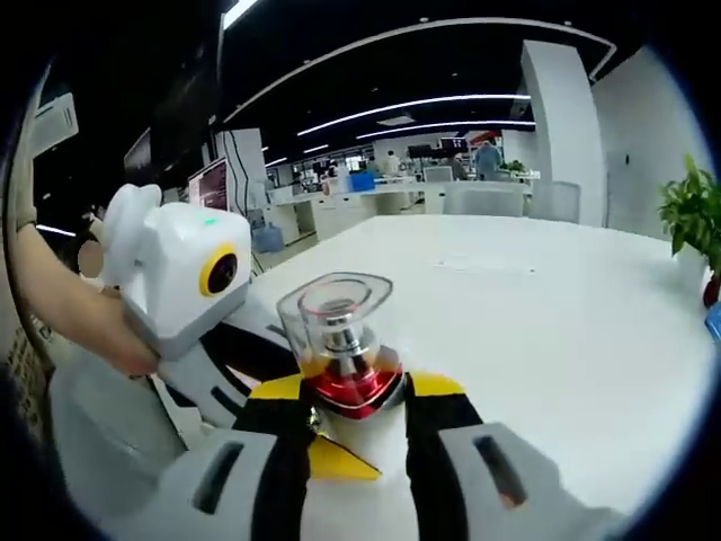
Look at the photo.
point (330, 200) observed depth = 2.84 meters
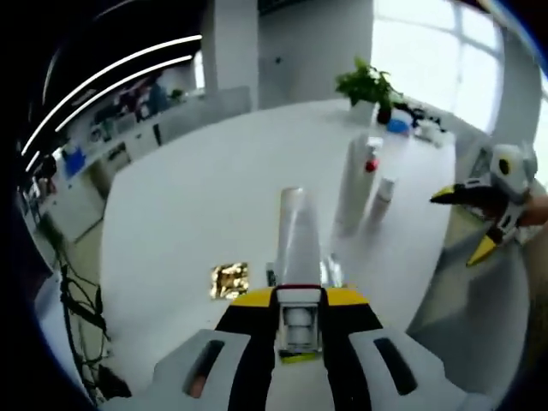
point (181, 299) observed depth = 0.23 meters
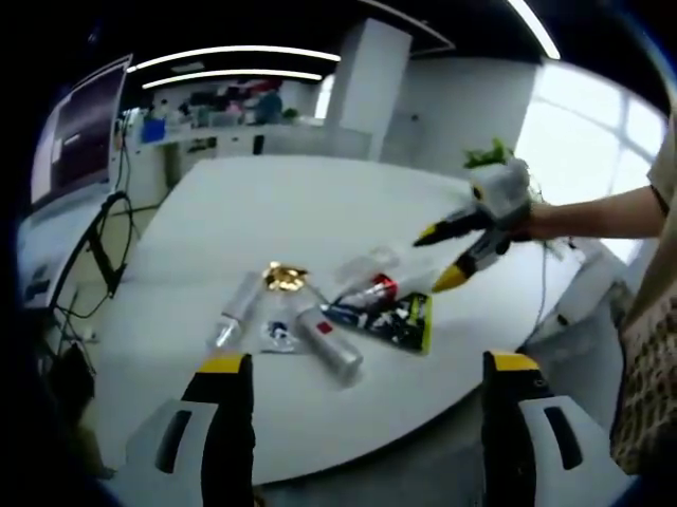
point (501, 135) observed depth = 1.81 meters
